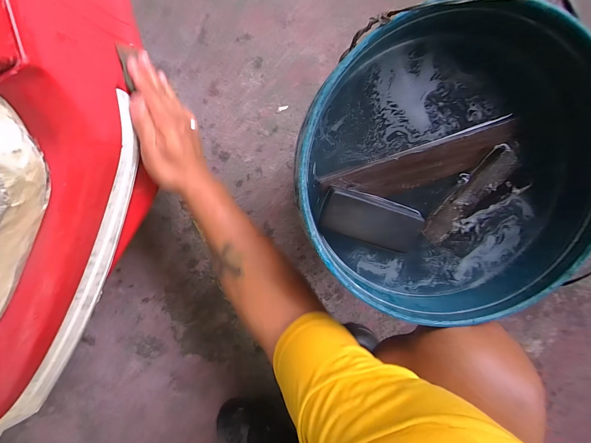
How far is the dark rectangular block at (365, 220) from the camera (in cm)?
31.0
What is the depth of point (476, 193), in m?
0.31
